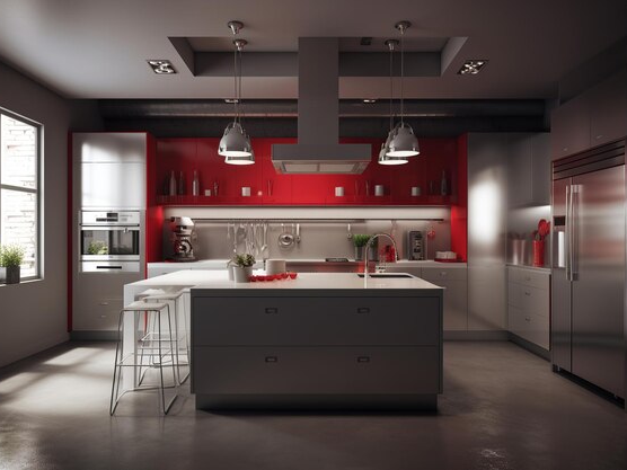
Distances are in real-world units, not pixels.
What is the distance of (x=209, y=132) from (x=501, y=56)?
3.84m

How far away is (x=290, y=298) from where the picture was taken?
12.0 feet

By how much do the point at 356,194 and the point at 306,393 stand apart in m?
3.58

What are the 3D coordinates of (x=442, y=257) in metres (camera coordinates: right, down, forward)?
(1.66, 0.29, 6.62)

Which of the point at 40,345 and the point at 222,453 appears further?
the point at 40,345

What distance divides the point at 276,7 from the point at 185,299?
2.65m

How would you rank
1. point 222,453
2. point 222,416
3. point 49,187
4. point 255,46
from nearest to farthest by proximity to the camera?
point 222,453 → point 222,416 → point 255,46 → point 49,187

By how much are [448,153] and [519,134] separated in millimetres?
910

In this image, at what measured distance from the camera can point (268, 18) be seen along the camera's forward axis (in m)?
3.92

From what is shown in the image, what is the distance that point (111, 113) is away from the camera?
6.59m

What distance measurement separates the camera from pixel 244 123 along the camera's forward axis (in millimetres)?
6784

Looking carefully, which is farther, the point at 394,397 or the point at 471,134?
the point at 471,134

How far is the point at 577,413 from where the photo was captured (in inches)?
146

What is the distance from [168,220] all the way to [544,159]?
189 inches

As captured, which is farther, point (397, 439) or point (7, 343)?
point (7, 343)

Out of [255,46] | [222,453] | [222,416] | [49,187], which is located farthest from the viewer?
[49,187]

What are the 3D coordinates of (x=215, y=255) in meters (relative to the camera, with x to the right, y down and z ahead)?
(-1.35, 0.28, 7.03)

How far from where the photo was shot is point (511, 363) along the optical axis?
17.0 feet

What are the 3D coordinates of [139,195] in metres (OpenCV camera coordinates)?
(-2.11, -0.48, 6.15)

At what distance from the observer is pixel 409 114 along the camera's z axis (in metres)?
6.21

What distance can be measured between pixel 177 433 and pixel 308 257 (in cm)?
401

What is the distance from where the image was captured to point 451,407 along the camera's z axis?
3786 mm

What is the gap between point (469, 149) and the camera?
632cm
